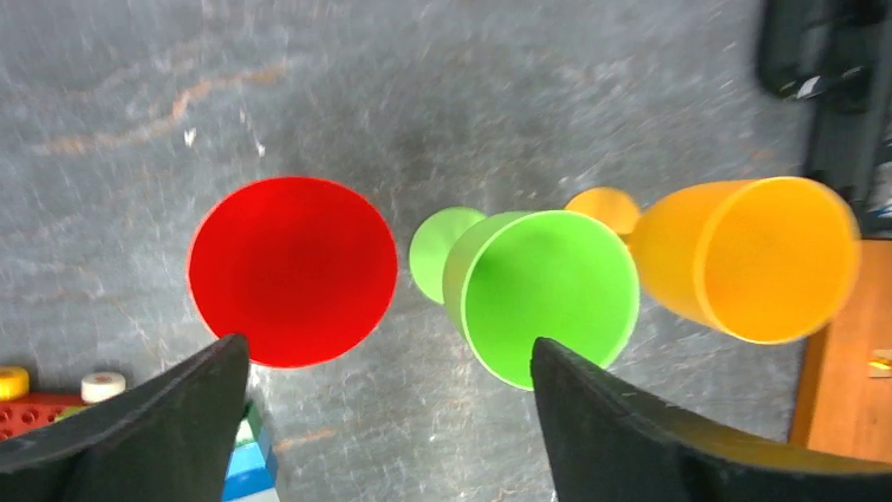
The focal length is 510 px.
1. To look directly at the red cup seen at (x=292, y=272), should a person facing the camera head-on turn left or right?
Right.
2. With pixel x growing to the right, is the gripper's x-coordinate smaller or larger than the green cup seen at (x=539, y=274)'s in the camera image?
Smaller.
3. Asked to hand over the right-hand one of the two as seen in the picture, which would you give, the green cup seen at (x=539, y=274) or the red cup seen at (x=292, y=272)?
The green cup.
